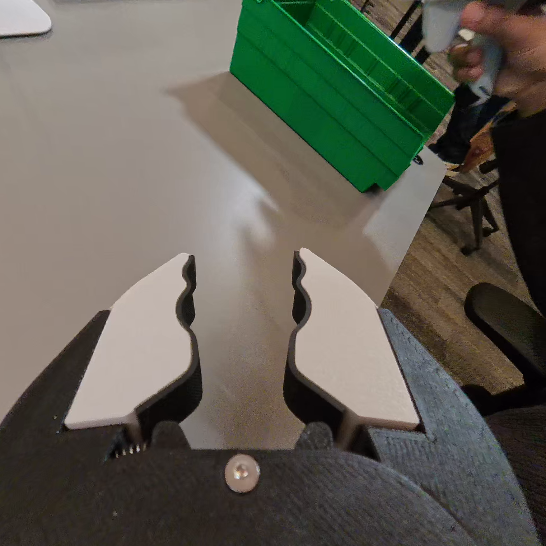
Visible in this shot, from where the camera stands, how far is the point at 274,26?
1.149 feet

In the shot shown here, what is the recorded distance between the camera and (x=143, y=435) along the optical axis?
63mm

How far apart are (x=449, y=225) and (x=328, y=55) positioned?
6.715 feet

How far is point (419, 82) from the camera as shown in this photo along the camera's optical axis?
1.572 ft

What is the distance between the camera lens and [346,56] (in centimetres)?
50.5

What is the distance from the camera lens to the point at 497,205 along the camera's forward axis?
2604 mm

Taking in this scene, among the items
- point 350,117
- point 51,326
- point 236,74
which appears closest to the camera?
point 51,326

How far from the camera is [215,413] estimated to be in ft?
0.657

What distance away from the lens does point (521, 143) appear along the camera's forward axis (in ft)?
1.166

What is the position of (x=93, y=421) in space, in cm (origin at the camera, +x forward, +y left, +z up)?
(5.8, 3.9, -3.2)

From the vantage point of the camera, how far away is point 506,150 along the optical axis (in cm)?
36.8

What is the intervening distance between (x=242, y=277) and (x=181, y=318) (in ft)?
0.575

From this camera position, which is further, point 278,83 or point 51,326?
point 278,83

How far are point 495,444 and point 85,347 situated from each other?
0.317 ft

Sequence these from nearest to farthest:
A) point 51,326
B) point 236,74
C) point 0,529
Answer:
point 0,529, point 51,326, point 236,74

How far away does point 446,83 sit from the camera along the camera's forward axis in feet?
12.154

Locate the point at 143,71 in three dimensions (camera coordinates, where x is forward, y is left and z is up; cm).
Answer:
(33.7, 15.9, 24.2)

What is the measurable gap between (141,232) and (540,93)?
430 millimetres

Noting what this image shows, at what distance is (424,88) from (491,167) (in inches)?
68.63

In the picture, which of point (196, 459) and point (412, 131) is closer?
point (196, 459)

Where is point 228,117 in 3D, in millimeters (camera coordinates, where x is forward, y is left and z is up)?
(369, 60, 198)

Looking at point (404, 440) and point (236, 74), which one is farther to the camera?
point (236, 74)

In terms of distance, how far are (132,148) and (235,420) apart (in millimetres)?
266
